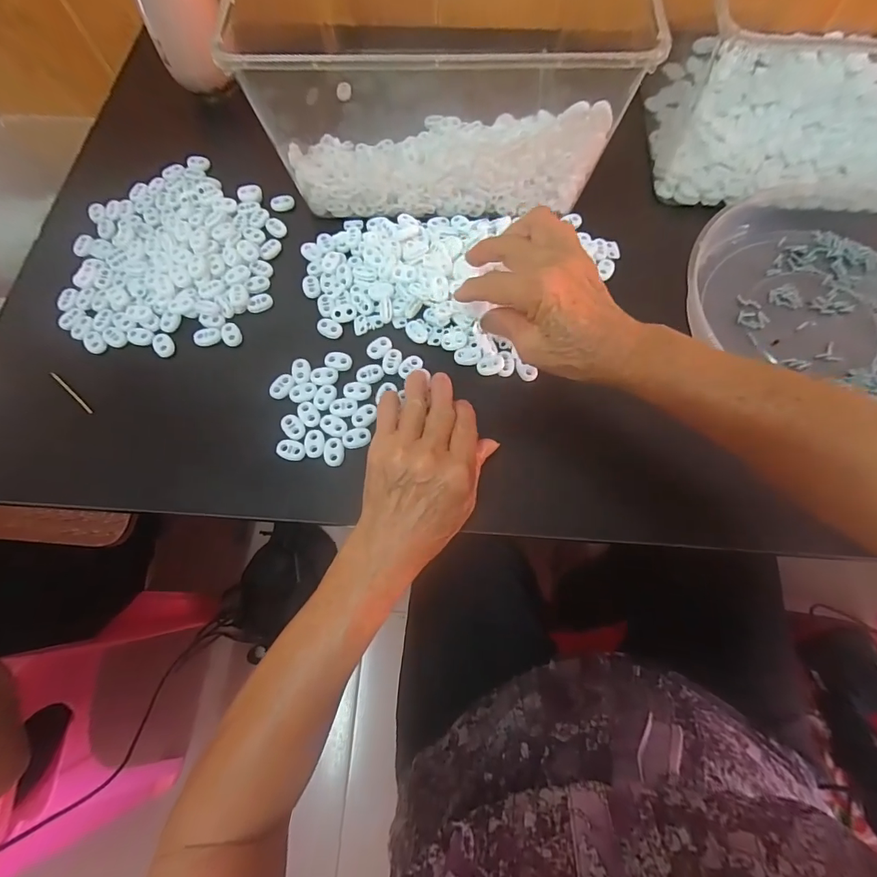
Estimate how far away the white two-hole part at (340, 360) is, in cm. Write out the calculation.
Opposite edges: (323, 361), (352, 361)
Physical size ≈ 2.4 cm
Size in pixels = 352 − 323 = 29 px
Focal length ≈ 430 px
Depth = focal length × physical size / size in pixels = 430 × 2.4 / 29 = 35.6 cm
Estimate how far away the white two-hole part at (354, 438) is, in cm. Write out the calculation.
Opposite edges: (342, 437), (371, 437)
Physical size ≈ 2.3 cm
Size in pixels = 371 − 342 = 29 px
Depth = focal length × physical size / size in pixels = 430 × 2.3 / 29 = 34.1 cm
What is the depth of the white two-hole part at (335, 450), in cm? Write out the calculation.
Opposite edges: (334, 437), (334, 467)
Physical size ≈ 2.3 cm
Size in pixels = 467 − 437 = 30 px
Depth = focal length × physical size / size in pixels = 430 × 2.3 / 30 = 33.0 cm
